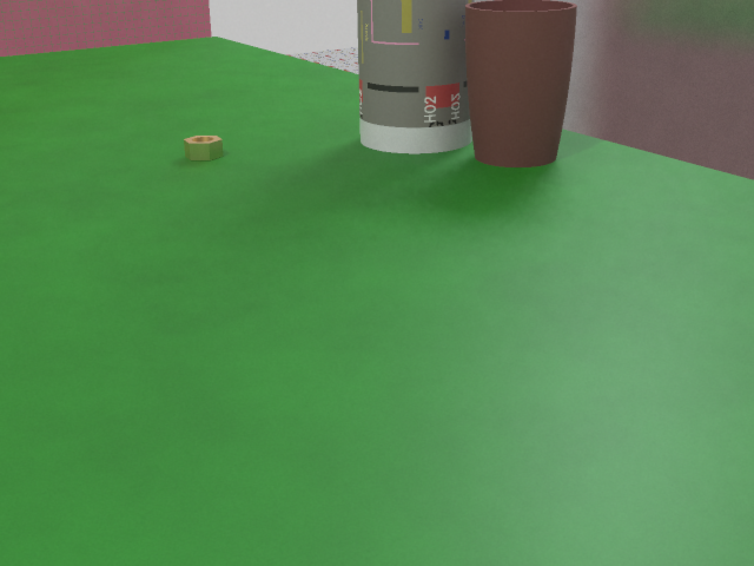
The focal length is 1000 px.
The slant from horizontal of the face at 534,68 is 87 degrees.
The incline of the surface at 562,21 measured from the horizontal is 89 degrees.
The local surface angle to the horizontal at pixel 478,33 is 88 degrees.
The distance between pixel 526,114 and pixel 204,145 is 179 mm.
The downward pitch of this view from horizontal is 22 degrees.
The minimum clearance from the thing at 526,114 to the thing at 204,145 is 141 mm.
